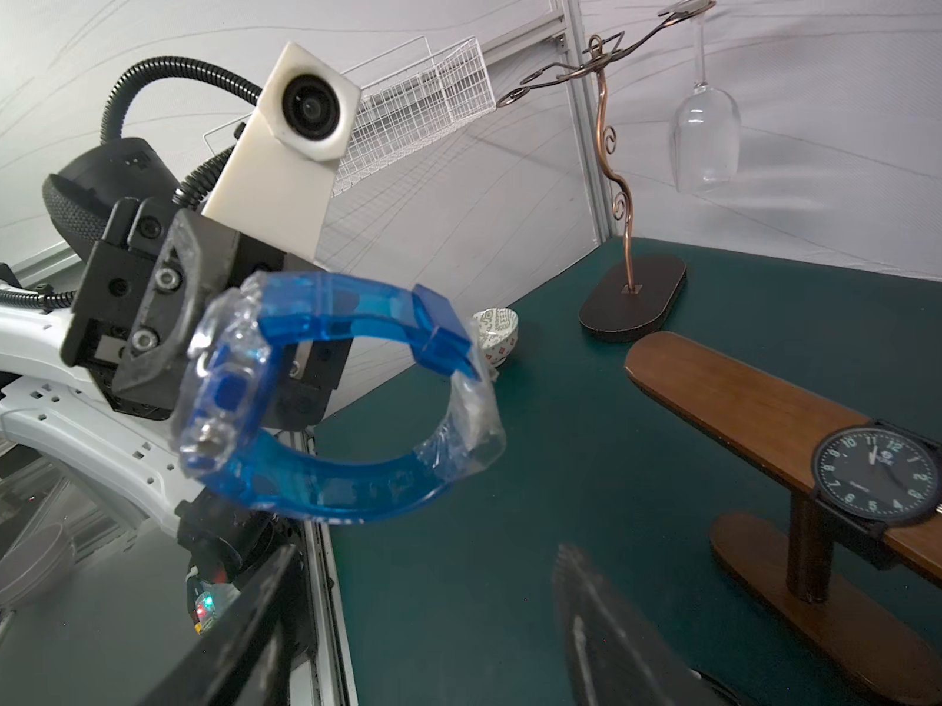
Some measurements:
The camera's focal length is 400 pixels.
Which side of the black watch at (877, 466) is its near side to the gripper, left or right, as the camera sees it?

left

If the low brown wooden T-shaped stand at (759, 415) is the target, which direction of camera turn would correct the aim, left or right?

right

